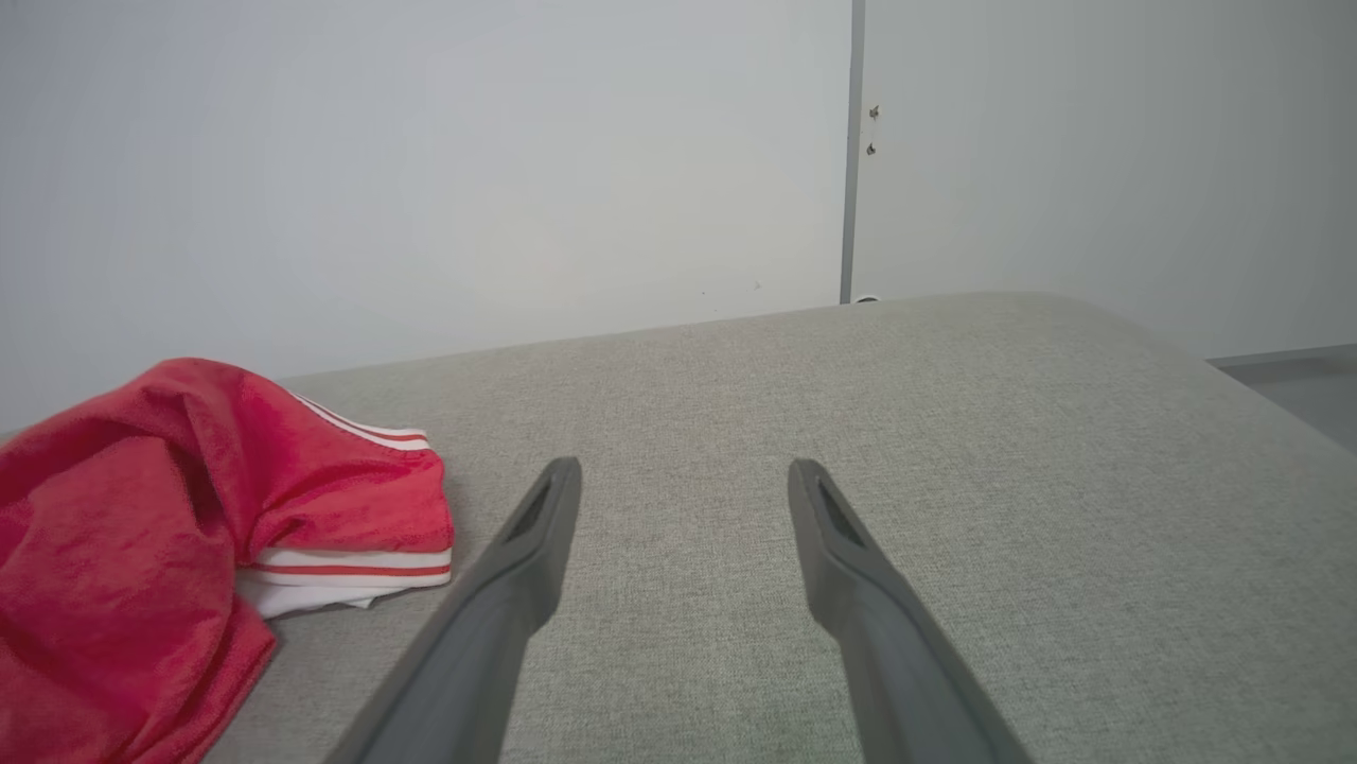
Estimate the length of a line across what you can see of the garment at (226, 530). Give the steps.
Physical size ≈ 13.6 cm
Endpoints: (226, 365), (226, 723)
Apparent size = 723 − 365 = 358 px
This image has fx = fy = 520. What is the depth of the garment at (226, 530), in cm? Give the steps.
Depth = focal length × physical size ÷ apparent size = 520 × 13.6 ÷ 358 = 19.8 cm
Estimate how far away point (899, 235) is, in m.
0.629
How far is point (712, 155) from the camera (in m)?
0.544
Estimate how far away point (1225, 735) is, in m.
0.141
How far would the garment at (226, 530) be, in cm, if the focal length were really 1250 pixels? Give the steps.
Depth = focal length × physical size ÷ apparent size = 1250 × 13.6 ÷ 358 = 47.5 cm
